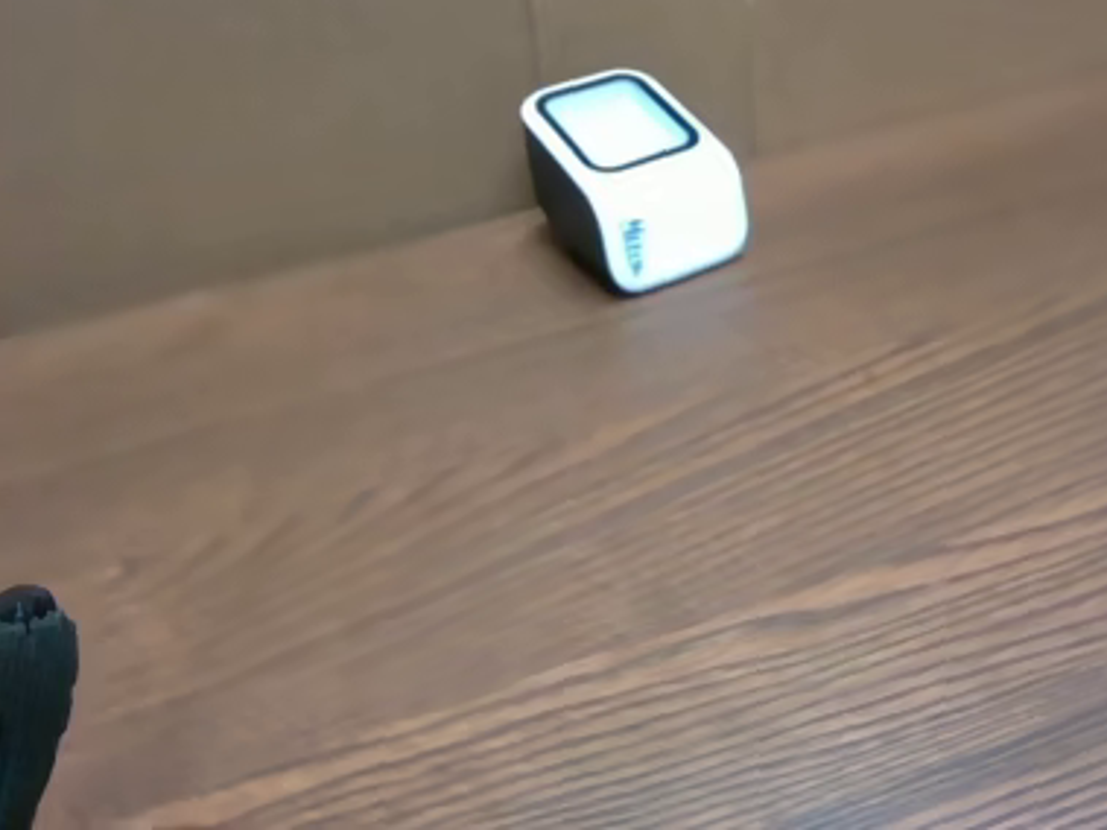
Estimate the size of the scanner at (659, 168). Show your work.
Physical span ~ 11.2 cm
Endpoints: (540, 208), (726, 146)
Span in pixels = sqrt((726 - 540)**2 + (208 - 146)**2) = 196 px
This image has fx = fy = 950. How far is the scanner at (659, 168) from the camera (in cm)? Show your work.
Depth = focal length * physical span / span in pixels = 950 * 11.2 / 196 = 54.3 cm
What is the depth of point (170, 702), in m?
0.317
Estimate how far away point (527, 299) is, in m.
0.533
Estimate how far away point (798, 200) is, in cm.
59.9
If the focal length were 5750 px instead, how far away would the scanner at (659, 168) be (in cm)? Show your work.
Depth = focal length * physical span / span in pixels = 5750 * 11.2 / 196 = 328.6 cm
